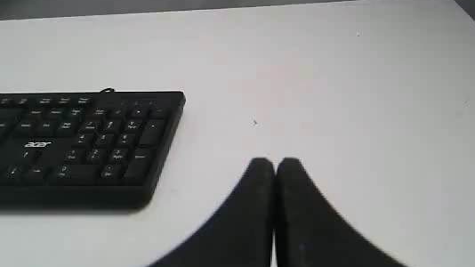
Give me the side offset to the keyboard at [76, 148], measured from the fingertips. [centimetres] Answer in JSON. Positive means left.
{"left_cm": 16.2}
What distance along the pointing axis separates the jaws from the keyboard at [76, 148] in centimetres? Answer in JSON.
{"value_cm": 23.3}
